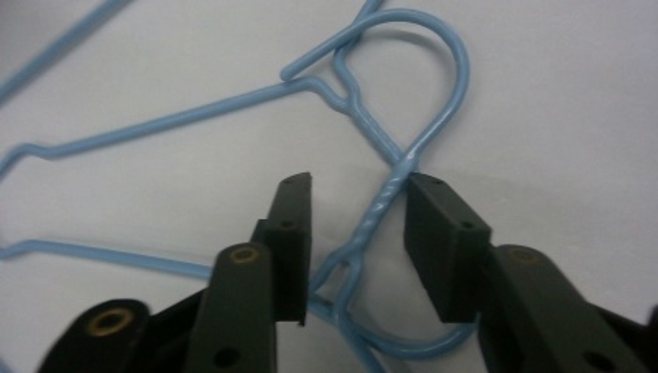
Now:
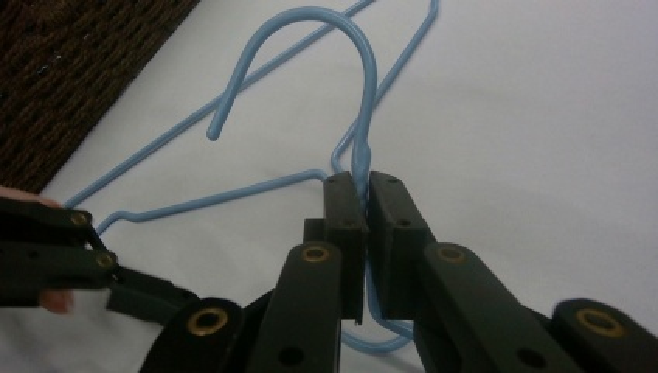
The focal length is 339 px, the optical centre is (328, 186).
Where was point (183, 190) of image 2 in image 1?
[115, 111]
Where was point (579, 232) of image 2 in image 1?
out of view
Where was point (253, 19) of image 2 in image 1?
out of view
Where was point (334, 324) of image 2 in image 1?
on the gripper
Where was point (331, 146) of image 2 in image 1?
[334, 40]
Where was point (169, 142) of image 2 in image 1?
[89, 38]
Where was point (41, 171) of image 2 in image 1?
out of view
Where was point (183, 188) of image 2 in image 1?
[114, 109]
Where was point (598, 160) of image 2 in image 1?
out of view
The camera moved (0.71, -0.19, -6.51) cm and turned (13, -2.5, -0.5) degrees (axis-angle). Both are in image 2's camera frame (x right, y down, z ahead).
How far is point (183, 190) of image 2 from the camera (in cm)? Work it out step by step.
Match in image 1: (115, 111)
Lens distortion: small
Corrected for the turn = (115, 111) rotated by (-13, 2.5, 0.5) degrees = (140, 188)
Shift in x = 140 - 183 = -43 px
Pixels from centre = 140 - 328 = -188 px
Depth = (focal length · move right - pixels from centre · move ahead) / shift = (339 · 0.71 - (-188) · (-6.51)) / (-43) = (240.69 - 1223.88) / (-43) = -983.19 / (-43) = 22.9 cm
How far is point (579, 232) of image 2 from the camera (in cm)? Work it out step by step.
Match in image 1: out of view, so can't triangulate
Estimated depth ≈ 14.9 cm
